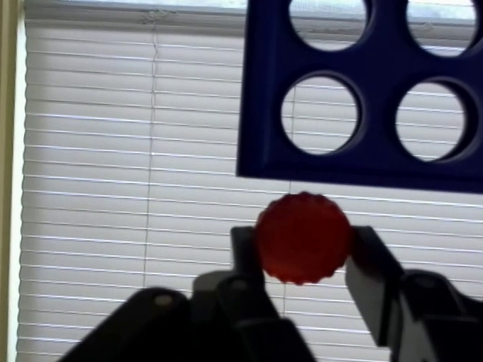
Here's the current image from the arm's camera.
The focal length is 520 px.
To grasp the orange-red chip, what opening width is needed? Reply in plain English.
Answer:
Probably around 2.9 centimetres.
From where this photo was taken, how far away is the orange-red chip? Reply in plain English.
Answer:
About 15.4 centimetres.
